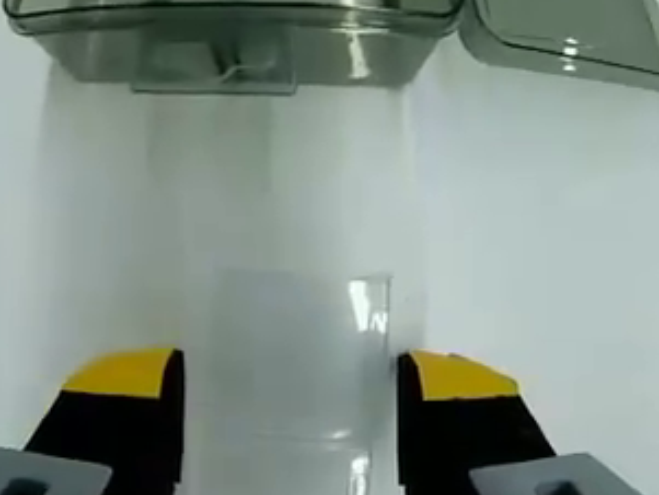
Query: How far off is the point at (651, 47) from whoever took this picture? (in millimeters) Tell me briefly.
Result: 121 millimetres from the camera.
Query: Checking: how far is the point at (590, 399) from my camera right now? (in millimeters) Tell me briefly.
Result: Estimated at 135 millimetres.
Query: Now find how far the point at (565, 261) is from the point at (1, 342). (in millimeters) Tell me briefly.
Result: They're about 182 millimetres apart.
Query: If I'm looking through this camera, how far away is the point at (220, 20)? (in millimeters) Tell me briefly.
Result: Depth: 89 millimetres.
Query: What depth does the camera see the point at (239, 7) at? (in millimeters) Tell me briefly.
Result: Depth: 86 millimetres.
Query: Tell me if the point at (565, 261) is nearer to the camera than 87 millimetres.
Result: no
